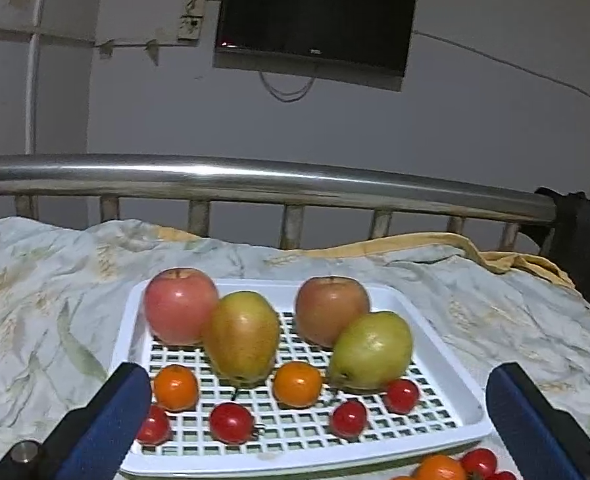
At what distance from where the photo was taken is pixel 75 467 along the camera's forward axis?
6.7 centimetres

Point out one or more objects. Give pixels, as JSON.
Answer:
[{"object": "white tray", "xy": [462, 421]}]

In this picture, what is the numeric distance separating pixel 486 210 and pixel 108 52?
145.1 cm

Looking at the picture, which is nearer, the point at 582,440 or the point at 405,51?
the point at 582,440

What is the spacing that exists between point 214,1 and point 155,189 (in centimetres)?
115.5

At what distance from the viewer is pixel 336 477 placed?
26.2 cm

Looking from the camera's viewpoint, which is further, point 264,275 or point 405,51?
point 405,51

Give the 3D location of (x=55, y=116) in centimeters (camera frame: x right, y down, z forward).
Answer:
(-78.6, -40.3, 111.4)

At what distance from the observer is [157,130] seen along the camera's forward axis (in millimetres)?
1516

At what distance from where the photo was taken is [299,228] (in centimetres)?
61.7

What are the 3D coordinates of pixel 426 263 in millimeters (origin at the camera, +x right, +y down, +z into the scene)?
(214, 38, 635)

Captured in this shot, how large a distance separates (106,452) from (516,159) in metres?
2.138

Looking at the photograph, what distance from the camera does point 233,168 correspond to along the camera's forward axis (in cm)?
55.6

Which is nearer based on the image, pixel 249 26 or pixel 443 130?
pixel 249 26

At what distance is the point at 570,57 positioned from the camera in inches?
64.00

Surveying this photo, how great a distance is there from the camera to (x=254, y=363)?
1.037ft

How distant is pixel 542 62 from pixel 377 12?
956 millimetres

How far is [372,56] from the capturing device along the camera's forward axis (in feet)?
4.769
